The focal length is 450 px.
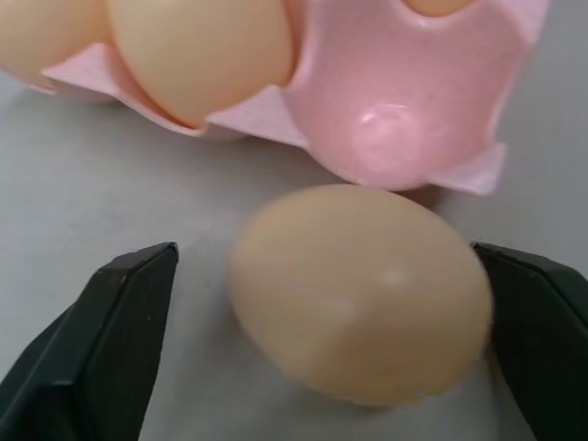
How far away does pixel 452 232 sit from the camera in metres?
0.082

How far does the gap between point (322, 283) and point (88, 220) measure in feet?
0.244

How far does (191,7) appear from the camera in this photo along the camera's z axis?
8.7 centimetres

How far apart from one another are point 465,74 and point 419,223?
4.5cm

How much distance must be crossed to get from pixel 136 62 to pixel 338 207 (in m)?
0.054

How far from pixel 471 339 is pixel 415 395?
14mm

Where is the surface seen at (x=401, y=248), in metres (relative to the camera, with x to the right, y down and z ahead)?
(0.018, 0.005, 0.074)

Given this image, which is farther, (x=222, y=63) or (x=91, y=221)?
(x=91, y=221)

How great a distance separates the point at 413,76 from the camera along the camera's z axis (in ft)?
0.357

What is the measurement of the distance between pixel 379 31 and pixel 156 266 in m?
0.072

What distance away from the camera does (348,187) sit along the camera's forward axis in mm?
85

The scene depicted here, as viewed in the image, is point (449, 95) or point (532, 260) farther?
point (449, 95)

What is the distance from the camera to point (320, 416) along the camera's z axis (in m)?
0.088

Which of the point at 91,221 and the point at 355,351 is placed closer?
the point at 355,351

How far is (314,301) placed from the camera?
72 millimetres

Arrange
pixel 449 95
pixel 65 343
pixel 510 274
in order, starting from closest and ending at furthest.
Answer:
1. pixel 65 343
2. pixel 510 274
3. pixel 449 95

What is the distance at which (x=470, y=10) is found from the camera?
97mm

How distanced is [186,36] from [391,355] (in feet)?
0.235

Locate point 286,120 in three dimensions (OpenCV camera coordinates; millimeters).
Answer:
(-1, -19, 83)

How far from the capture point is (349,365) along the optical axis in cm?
7.1

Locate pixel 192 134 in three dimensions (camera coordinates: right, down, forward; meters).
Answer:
(-0.023, -0.019, 0.098)

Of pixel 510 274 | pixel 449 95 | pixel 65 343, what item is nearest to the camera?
pixel 65 343

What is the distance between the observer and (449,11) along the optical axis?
0.102m
